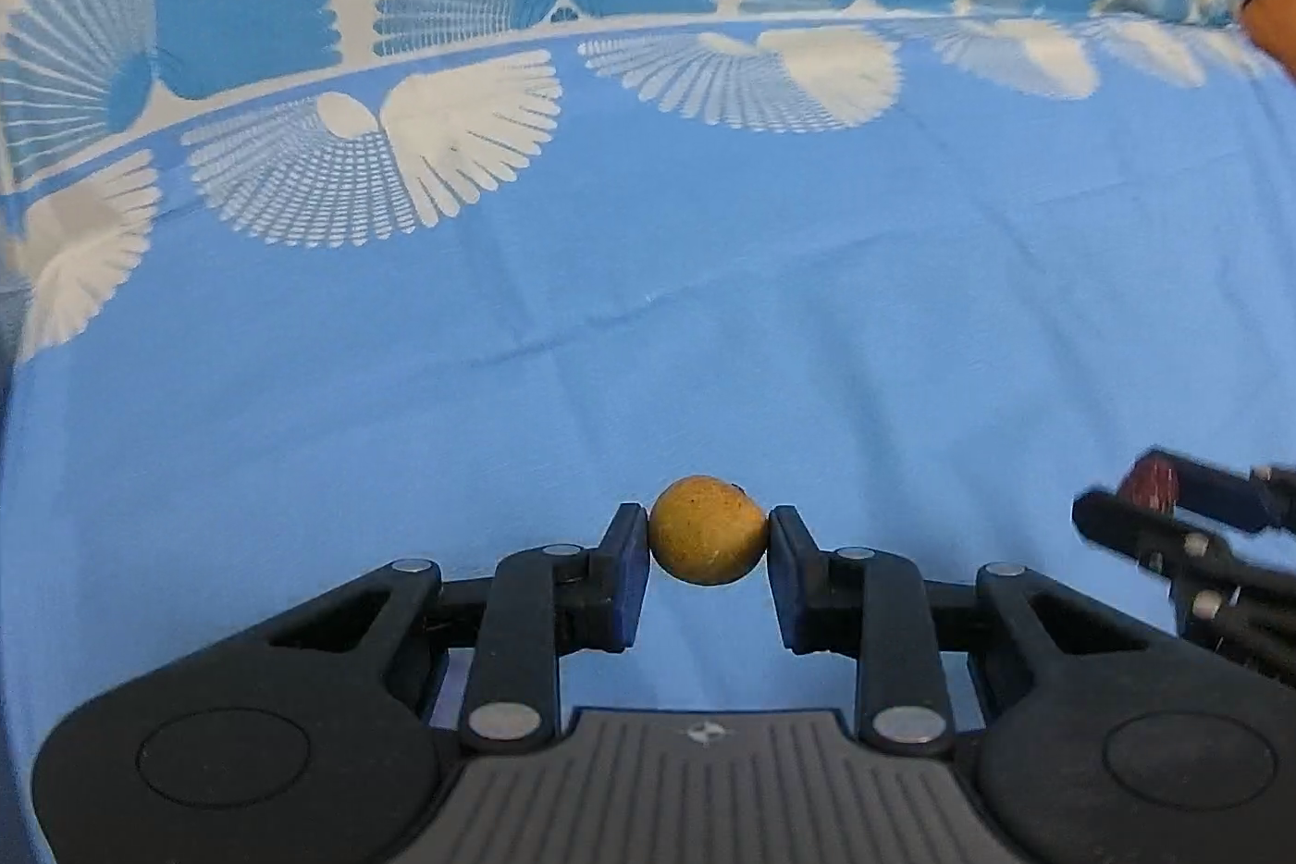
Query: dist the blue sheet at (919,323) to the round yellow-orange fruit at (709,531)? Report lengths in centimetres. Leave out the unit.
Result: 27
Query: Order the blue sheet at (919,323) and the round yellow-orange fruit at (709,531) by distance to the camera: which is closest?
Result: round yellow-orange fruit
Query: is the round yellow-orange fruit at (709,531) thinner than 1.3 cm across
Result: No.
